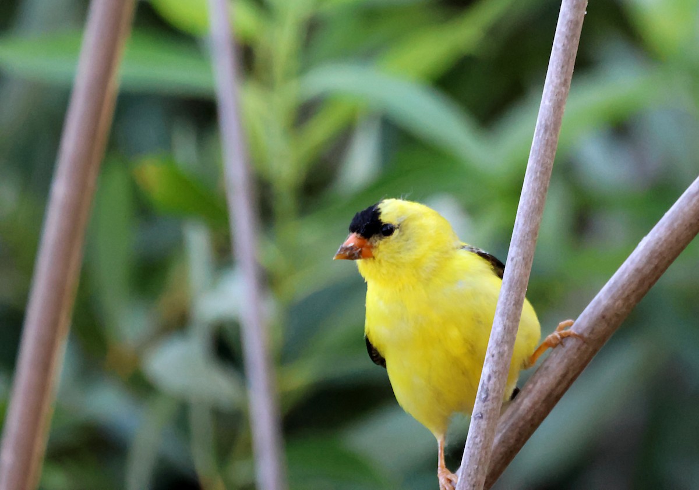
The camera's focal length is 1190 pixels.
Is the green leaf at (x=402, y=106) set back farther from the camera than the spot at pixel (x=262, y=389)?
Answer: yes
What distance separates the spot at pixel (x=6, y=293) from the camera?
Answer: around 58.6 centimetres
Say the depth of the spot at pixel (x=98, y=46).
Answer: around 33.1 centimetres
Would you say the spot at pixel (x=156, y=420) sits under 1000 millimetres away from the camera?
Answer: yes
